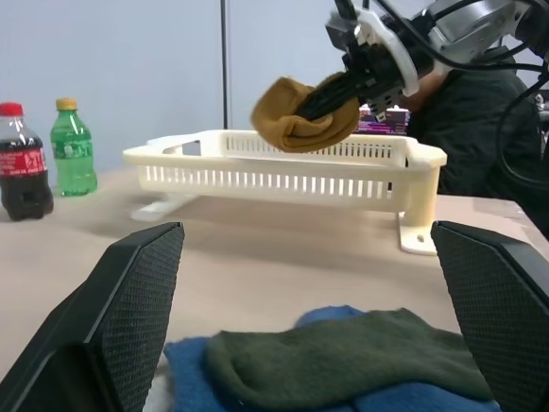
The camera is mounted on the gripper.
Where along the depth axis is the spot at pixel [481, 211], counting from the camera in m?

0.514 m.

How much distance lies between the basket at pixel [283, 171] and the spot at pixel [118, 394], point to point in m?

0.323 m.

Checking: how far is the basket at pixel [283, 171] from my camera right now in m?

0.377 m.

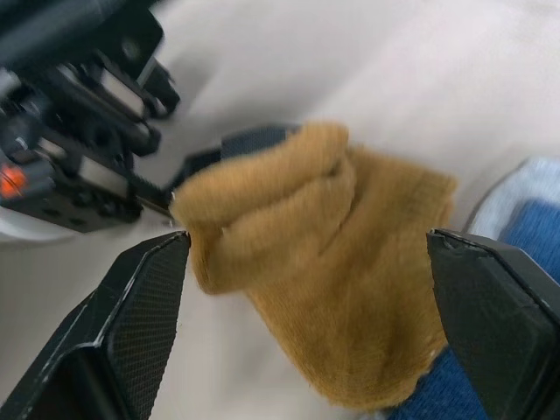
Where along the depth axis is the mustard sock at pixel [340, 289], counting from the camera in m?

0.126 m.

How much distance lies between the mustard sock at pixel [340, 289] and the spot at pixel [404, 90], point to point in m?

0.128 m.

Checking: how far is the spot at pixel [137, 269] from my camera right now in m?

0.070 m.

